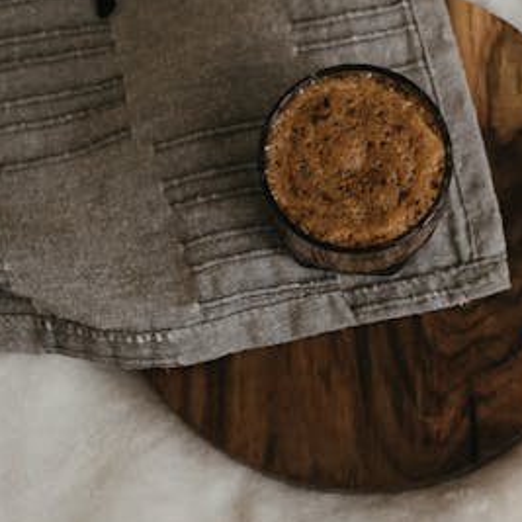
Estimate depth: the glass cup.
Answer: 80.1 cm
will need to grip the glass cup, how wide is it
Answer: 7.9 cm
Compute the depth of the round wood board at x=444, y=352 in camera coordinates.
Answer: 84.7 cm
